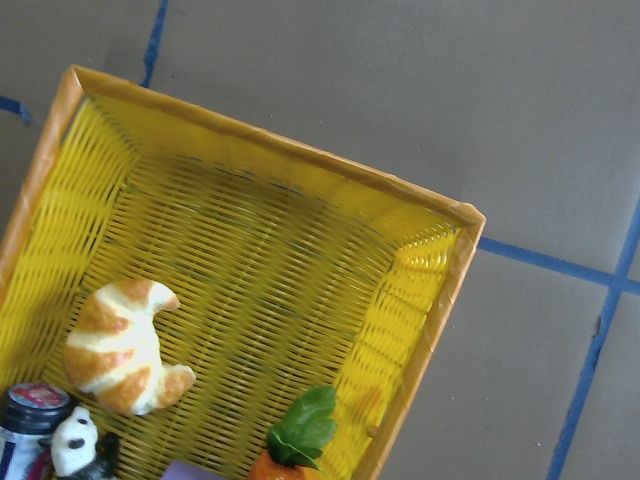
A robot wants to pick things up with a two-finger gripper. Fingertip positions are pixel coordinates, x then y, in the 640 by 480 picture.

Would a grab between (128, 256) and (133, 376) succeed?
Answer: No

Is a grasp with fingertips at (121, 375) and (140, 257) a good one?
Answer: No

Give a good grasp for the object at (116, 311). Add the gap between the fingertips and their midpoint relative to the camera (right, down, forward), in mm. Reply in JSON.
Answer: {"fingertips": [[58, 336], [177, 326]], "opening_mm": 87, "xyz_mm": [-150, 69, 340]}

